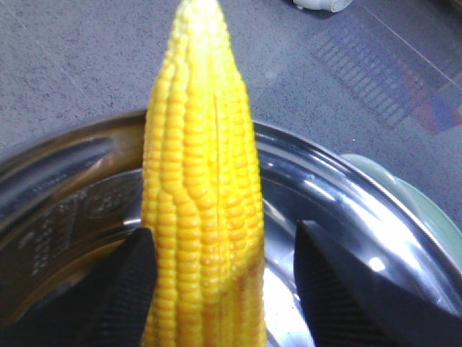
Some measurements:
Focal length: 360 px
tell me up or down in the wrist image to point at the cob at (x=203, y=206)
Up
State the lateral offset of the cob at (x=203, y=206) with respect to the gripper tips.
Left by 0.3 in
